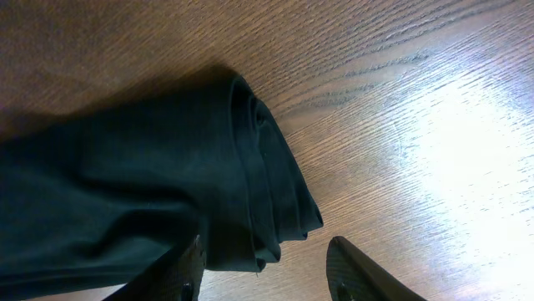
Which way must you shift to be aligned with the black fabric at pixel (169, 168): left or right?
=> Left.
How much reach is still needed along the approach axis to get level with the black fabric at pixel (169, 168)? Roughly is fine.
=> 3 inches.
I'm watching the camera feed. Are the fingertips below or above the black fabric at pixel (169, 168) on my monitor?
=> Below.
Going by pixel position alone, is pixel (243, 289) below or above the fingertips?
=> Below.
